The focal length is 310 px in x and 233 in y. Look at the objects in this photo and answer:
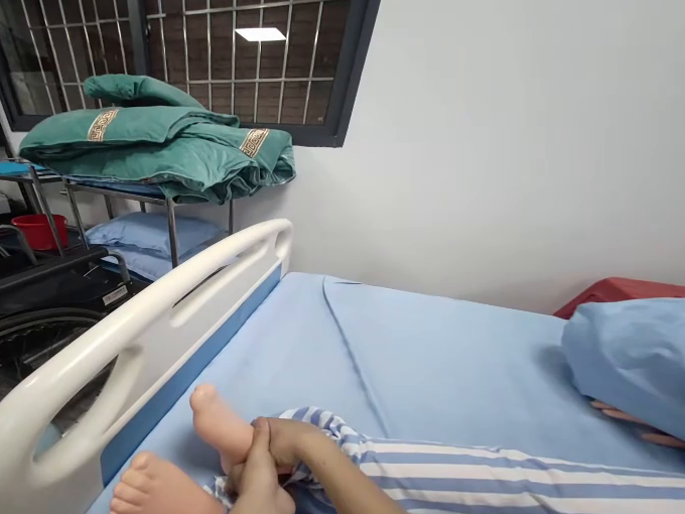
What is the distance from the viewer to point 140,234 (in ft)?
3.77

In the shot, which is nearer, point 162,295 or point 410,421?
point 162,295

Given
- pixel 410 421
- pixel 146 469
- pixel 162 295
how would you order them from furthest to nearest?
pixel 410 421 → pixel 162 295 → pixel 146 469

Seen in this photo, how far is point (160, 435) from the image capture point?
0.37 metres

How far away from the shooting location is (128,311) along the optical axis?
287mm

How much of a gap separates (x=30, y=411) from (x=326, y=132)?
4.292ft

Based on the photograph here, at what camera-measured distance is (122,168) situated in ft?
2.92

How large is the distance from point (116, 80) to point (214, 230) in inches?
29.12

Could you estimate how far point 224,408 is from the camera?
340 mm

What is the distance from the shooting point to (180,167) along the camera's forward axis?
0.76 m

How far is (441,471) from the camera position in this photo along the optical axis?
0.38 metres

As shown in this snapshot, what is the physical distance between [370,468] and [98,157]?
129.3 cm

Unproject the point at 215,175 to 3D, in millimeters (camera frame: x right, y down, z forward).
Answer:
(-362, -314, 866)

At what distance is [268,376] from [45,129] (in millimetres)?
1250

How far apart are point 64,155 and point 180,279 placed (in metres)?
1.06

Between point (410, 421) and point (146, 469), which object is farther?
point (410, 421)

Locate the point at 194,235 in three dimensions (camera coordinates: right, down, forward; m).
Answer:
(-0.609, -0.125, 1.215)

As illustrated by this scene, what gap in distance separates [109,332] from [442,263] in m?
1.55

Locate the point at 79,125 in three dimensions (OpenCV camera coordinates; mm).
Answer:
(-801, -551, 831)

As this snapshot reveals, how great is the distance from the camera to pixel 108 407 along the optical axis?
11.02 inches

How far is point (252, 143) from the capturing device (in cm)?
98.5

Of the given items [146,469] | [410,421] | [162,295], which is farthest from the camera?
[410,421]
